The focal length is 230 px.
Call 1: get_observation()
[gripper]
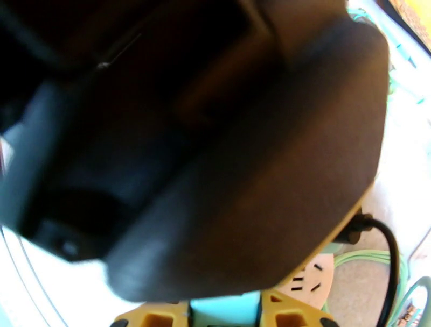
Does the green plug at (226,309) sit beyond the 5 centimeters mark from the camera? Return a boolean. True
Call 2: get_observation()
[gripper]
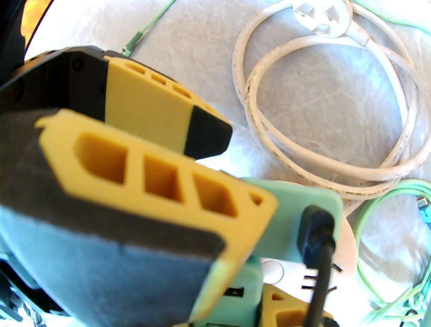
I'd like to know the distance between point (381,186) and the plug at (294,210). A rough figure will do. About 9 centimeters, straight-line.
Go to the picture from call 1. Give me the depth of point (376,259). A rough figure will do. That's 16 centimeters.
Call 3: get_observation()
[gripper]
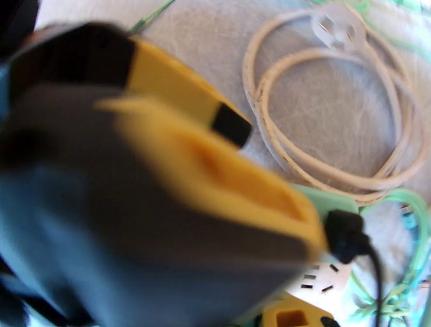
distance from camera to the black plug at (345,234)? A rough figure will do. Around 6 centimeters.
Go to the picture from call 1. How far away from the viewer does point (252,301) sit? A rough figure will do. 7 centimeters, roughly.
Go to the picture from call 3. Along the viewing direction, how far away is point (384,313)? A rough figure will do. Somewhere near 14 centimeters.
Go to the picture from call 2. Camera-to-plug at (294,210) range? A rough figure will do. 7 centimeters, roughly.
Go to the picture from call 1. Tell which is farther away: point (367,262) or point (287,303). The more distant is point (367,262).
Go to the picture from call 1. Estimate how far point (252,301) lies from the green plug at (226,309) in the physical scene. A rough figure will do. Around 1 centimeter.
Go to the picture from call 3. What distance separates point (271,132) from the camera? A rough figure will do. It's 13 centimeters away.
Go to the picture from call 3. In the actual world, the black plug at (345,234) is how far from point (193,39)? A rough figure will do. Straight line: 15 centimeters.
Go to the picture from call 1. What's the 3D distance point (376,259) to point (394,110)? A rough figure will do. Roughly 15 centimeters in a straight line.
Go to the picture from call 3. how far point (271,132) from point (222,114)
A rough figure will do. Estimated: 5 centimeters.
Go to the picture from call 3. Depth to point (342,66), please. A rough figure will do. I'd estimate 13 centimeters.
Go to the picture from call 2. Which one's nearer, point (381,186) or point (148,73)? Point (148,73), I think.
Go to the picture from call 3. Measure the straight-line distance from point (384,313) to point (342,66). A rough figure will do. My estimate is 22 centimeters.
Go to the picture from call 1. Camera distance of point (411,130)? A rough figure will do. I'd estimate 18 centimeters.
